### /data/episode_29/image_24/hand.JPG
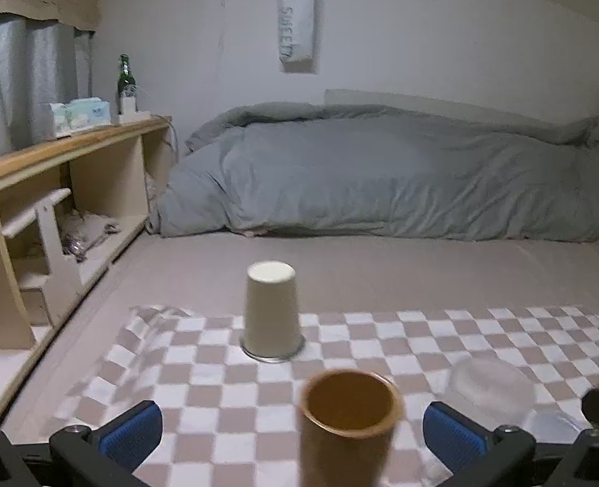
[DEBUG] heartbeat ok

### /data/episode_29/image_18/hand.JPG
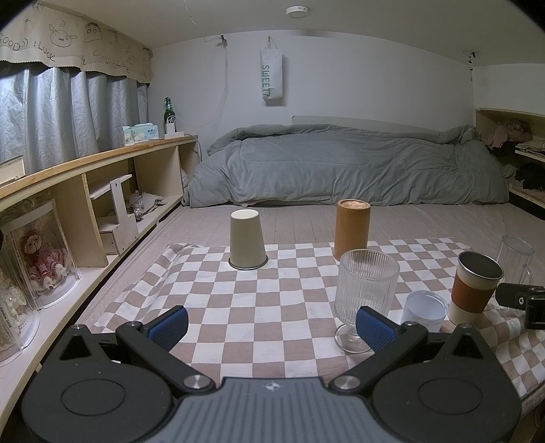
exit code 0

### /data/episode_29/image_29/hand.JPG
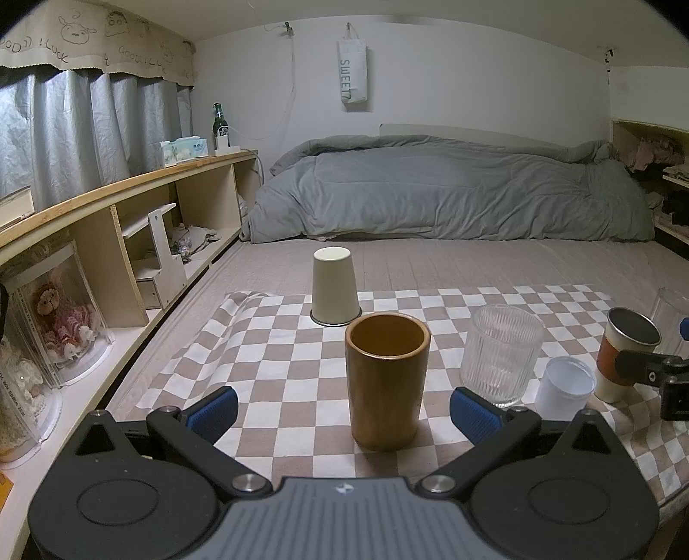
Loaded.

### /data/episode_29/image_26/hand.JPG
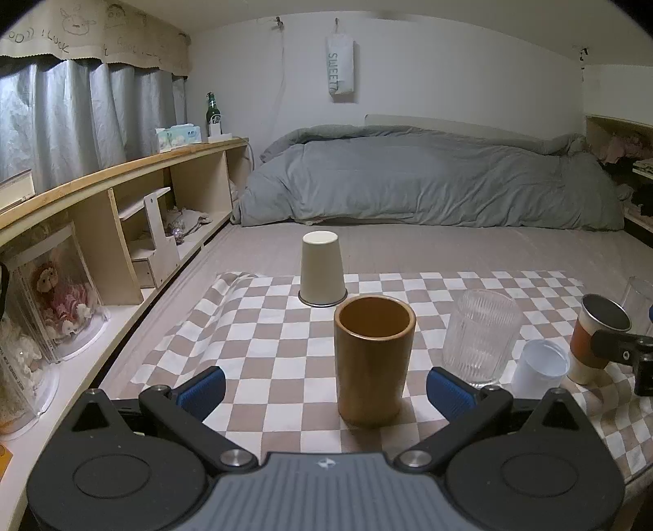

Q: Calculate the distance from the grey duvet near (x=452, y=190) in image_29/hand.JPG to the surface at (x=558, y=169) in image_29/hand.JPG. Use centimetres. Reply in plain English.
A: I get 64.0 centimeters.
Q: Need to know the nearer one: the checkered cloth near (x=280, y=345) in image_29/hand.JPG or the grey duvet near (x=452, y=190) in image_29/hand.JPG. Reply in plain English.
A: The checkered cloth is closest.
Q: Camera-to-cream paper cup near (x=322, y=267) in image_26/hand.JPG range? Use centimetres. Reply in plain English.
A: Approximately 47.1 centimeters.
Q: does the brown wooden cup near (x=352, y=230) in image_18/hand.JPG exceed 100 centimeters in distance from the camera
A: No
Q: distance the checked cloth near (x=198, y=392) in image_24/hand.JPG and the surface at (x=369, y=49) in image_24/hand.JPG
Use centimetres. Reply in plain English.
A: approx 134.0 centimeters
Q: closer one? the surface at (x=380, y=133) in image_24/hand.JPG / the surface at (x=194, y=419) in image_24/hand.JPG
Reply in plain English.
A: The surface at (x=194, y=419) in image_24/hand.JPG is closest.
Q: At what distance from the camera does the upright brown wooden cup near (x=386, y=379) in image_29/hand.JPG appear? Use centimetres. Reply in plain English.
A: About 24.7 centimeters.
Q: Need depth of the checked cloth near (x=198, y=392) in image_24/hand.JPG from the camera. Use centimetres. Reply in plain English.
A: Around 41.1 centimeters.
